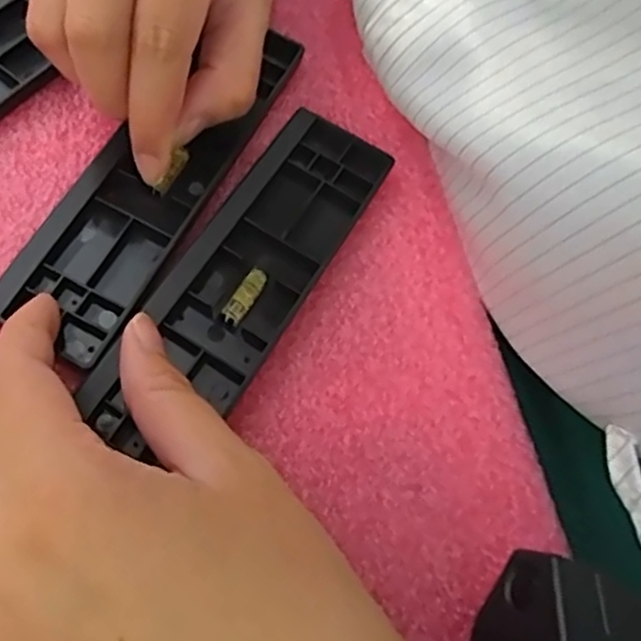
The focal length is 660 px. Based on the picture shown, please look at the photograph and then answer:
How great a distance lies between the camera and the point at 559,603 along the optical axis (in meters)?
0.17

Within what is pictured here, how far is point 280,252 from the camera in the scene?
23.3 cm

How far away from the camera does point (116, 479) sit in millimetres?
135

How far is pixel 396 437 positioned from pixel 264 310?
5.9 cm

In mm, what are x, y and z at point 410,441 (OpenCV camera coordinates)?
(27, 38, 221)

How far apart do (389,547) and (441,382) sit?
5.7 cm

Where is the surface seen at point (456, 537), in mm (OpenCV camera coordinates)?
(39, 66, 213)

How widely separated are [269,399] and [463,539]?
0.07 metres

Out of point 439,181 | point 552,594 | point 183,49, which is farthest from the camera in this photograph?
point 439,181

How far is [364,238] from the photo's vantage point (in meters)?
0.25

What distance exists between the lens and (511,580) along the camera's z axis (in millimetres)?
186

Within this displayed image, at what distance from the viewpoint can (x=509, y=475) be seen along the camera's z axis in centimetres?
22.4

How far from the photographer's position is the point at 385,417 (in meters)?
0.22

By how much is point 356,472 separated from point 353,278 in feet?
0.22

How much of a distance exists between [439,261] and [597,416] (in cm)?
7.2

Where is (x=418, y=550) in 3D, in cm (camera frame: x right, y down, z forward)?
(2.8, 6.9, 20.9)

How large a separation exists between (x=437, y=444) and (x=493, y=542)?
32mm

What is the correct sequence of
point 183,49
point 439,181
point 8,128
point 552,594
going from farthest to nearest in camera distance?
point 439,181
point 8,128
point 183,49
point 552,594

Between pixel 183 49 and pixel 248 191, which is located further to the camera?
pixel 248 191

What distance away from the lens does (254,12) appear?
227 millimetres

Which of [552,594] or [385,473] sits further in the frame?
[385,473]

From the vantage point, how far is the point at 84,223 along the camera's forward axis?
0.22 m
